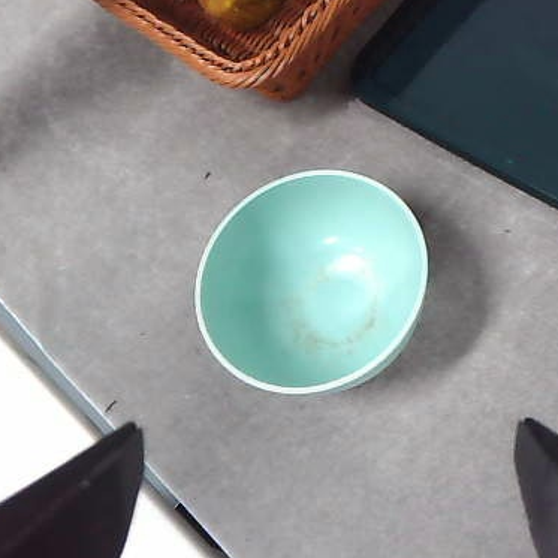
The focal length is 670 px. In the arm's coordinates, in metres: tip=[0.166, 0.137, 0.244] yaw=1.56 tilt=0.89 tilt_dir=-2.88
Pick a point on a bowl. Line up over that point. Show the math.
Bowl: pixel (311, 274)
Spot straight below the gripper: (477, 556)
Offset right in the image ≈ -0.079 m
Offset up in the image ≈ 0.150 m
Image right, in the arm's axes = (cos(yaw), sin(yaw)) = (cos(1.56), sin(1.56)) = (0.011, 1.000)
Image up, in the arm's axes = (-sin(yaw), cos(yaw)) = (-1.000, 0.011)
Move = offset right × image right + offset up × image up = -0.079 × (0.011, 1.000) + 0.150 × (-1.000, 0.011) = (-0.151, -0.077) m
Goal = tip + move = (0.166, 0.137) + (-0.151, -0.077) = (0.015, 0.060) m
Length of the move = √((-0.151)² + (-0.077)²) = 0.169 m
Lined up before moving (within 0.02 m)? 0.169 ≥ 0.02, so no
